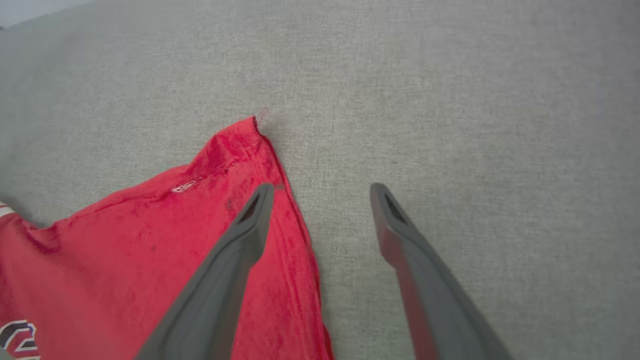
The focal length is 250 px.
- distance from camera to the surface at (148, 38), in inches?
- That's 10.6 inches.
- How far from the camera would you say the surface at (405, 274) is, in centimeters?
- 7.3 centimeters or so.
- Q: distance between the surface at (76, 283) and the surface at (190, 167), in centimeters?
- It comes to 13.2 centimeters.
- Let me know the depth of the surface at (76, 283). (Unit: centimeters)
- Roughly 18.4 centimeters.
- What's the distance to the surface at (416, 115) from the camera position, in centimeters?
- Around 17.8 centimeters.
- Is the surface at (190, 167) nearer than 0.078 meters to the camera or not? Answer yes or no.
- no
